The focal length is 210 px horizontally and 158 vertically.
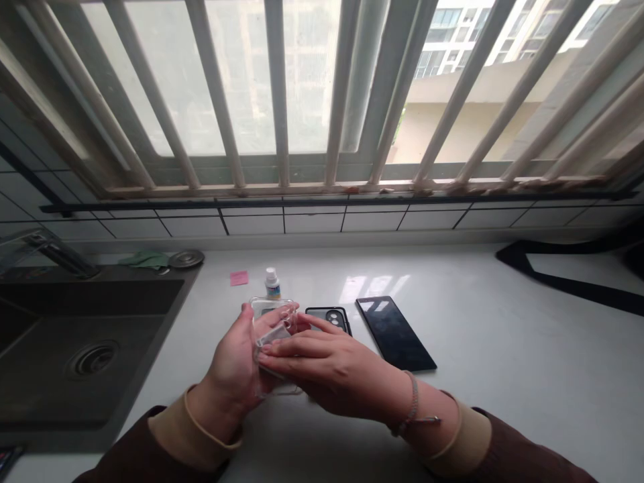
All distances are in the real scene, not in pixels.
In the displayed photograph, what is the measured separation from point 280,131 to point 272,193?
157 mm

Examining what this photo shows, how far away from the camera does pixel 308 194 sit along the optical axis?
0.489 m

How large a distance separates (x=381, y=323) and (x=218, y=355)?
28.8 cm

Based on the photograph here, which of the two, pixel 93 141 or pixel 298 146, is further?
pixel 298 146

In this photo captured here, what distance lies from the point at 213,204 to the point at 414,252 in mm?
544

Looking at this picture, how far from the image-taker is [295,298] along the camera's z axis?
2.248ft

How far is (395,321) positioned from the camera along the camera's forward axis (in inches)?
16.37

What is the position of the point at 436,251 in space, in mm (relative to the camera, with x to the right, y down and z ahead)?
(302, 36, 632)

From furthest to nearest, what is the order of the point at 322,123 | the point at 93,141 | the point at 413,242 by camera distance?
1. the point at 322,123
2. the point at 413,242
3. the point at 93,141

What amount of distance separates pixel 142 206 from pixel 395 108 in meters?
0.574

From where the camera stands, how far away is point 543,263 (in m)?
0.559

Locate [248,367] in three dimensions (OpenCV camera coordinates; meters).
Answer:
(-0.082, 0.185, 0.226)

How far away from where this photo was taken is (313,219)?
1.790 ft

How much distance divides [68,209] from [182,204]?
25.6 cm

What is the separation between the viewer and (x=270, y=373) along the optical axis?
0.234 metres

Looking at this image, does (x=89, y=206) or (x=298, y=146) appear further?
(x=298, y=146)

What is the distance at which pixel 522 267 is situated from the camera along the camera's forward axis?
1.941ft

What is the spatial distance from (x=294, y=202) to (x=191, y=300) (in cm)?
71.8

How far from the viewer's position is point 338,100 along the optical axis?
36.8 centimetres

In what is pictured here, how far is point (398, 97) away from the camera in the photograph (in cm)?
38.5

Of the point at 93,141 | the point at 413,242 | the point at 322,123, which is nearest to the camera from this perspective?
the point at 93,141

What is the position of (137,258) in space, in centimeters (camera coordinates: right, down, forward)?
(-47.1, 5.9, 48.4)
